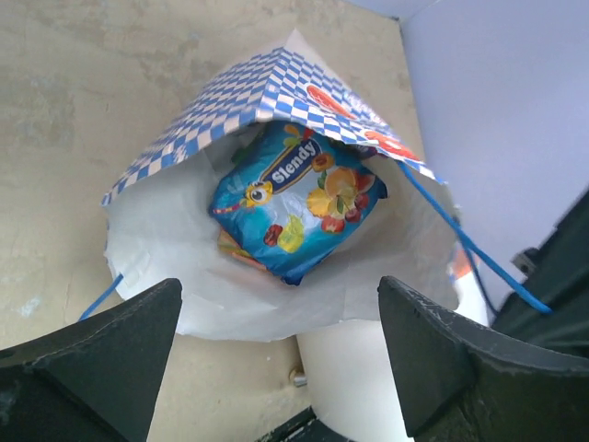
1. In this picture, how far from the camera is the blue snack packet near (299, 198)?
~398 millimeters.
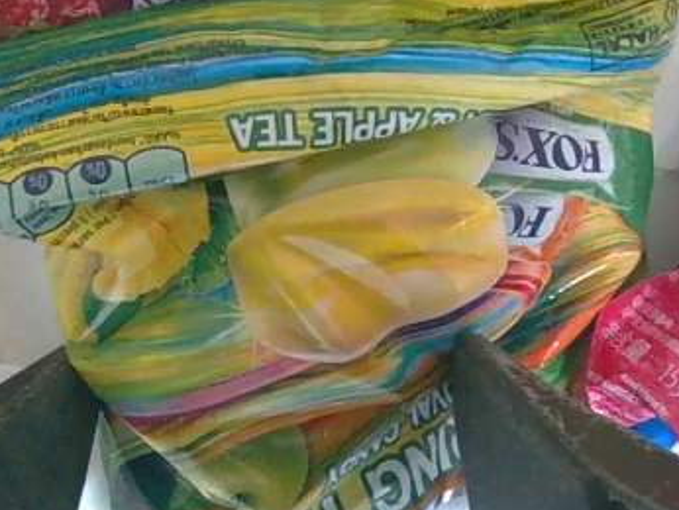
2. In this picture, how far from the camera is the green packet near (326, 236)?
~111 millimeters.
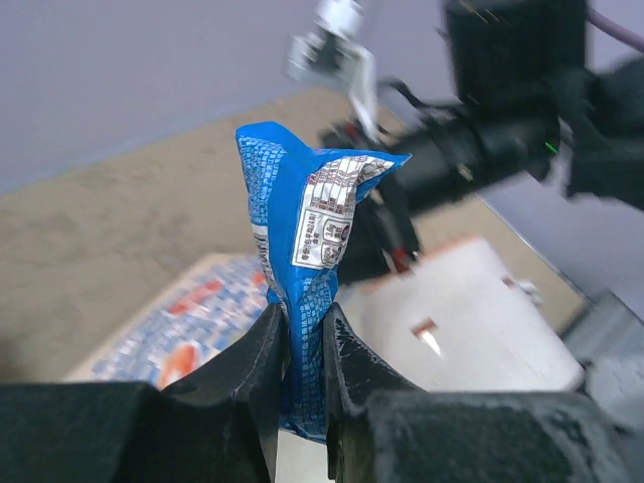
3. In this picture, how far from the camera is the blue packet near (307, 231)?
~118 millimeters.
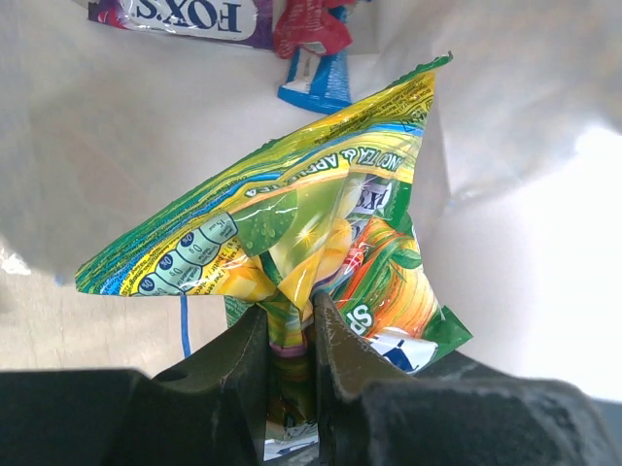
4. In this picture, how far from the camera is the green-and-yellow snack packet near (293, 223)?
~107 millimeters.
